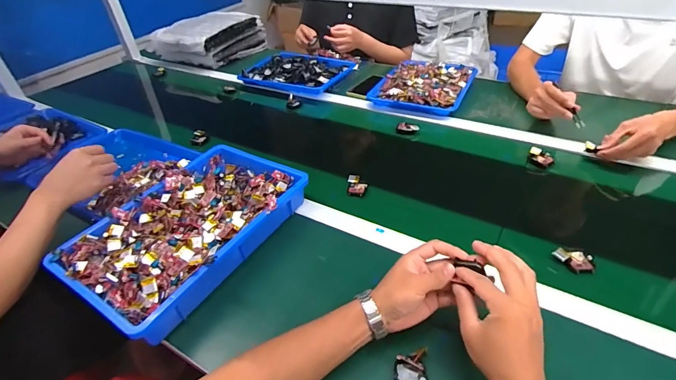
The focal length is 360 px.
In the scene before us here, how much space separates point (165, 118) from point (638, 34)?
171.9 centimetres

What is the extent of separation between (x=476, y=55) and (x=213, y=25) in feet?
3.708

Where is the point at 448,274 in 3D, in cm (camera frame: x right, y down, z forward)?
(13.2, 10.2, 43.7)

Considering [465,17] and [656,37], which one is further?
[465,17]

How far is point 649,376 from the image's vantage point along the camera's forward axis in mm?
415

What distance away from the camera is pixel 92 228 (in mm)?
602

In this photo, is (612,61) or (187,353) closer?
(187,353)

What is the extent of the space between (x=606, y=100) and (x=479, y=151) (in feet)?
1.364

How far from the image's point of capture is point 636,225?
1084mm

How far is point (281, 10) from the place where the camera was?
7.881 ft

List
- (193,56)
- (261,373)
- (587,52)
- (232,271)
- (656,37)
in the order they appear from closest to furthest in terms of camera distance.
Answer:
(261,373), (232,271), (656,37), (587,52), (193,56)

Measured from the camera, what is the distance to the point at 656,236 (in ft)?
3.457

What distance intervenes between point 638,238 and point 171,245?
1.262m

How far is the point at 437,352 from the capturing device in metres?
0.451

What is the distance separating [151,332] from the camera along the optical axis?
47.4 centimetres

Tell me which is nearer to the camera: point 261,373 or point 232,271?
point 261,373

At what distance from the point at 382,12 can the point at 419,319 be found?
44.85 inches

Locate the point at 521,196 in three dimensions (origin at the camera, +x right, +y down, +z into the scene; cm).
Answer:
(63.5, 2.1, 125.9)

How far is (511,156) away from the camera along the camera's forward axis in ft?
2.910

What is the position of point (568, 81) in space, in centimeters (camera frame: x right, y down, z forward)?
(64.0, -30.2, 101.1)

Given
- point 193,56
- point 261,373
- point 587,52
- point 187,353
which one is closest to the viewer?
point 261,373

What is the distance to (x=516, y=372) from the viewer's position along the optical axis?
0.347m

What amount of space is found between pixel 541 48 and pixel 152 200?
1.044 metres
